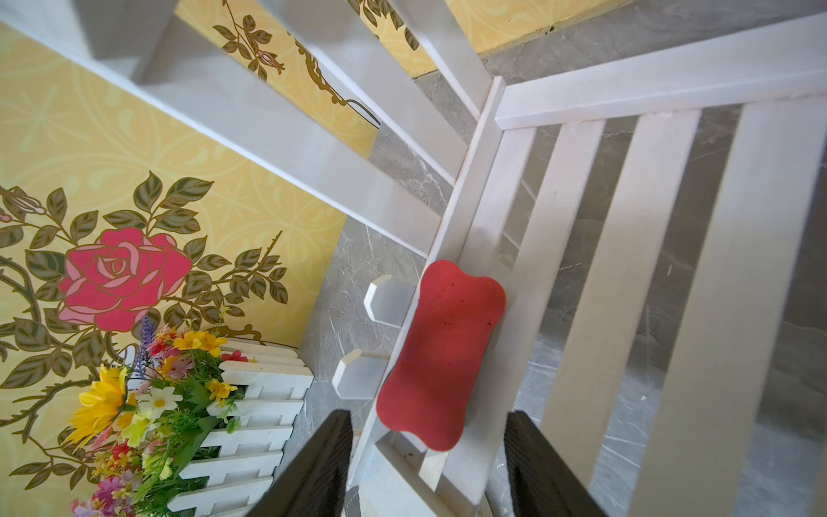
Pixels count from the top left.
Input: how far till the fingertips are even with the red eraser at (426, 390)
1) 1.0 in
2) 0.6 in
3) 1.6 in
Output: 1
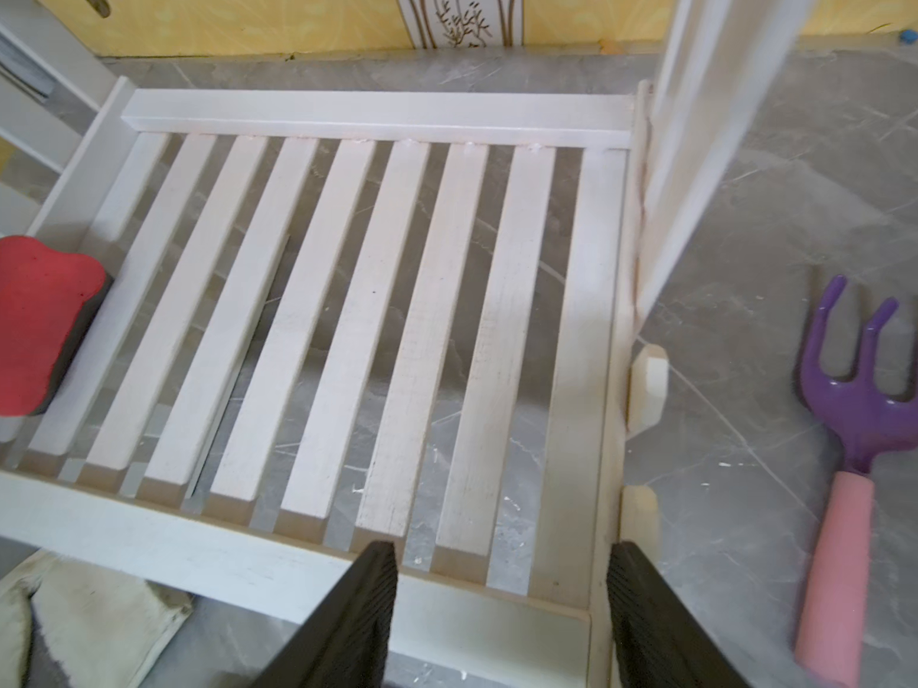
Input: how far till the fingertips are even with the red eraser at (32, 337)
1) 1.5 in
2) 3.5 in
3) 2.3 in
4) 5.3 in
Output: 2
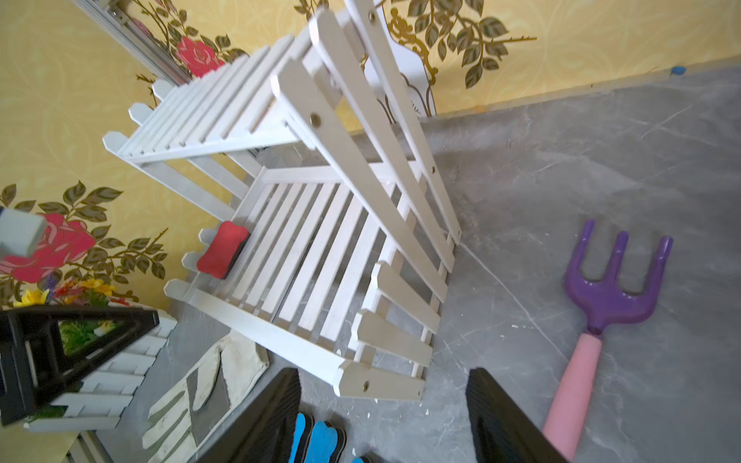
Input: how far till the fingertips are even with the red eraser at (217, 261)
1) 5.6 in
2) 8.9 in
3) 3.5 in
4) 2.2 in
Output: 2
